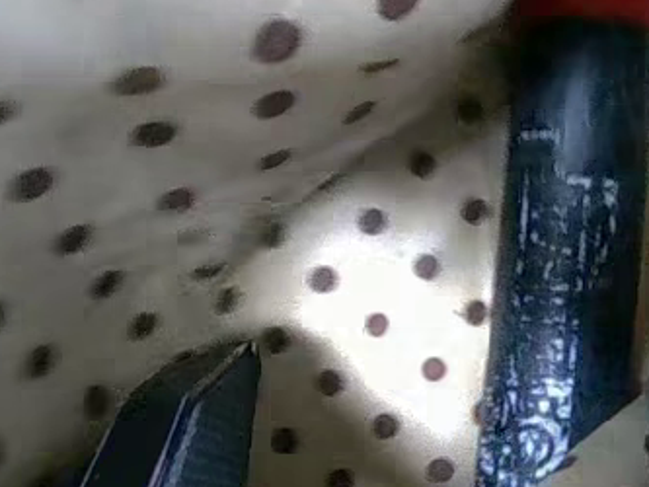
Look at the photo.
distance from camera to the surface at (x=230, y=326): 0.105 metres
distance camera to the surface at (x=88, y=197): 0.076 metres
straight-line distance the surface at (x=230, y=326) to the surface at (x=88, y=197): 0.035 metres
distance camera to the surface at (x=492, y=402): 0.098 metres
the surface at (x=591, y=343) to the surface at (x=492, y=402) straight line: 0.015 metres
